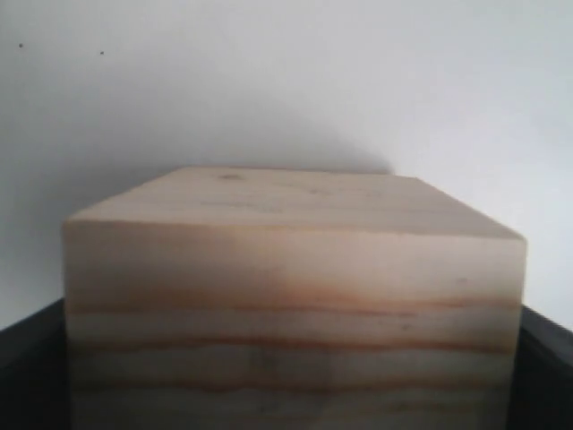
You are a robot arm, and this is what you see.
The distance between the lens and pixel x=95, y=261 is 7.4 cm.
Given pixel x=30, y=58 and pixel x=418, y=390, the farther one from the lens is pixel x=30, y=58.
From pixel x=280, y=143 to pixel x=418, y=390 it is 11.3 cm.
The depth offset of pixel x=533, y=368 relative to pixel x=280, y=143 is -8.8 cm.
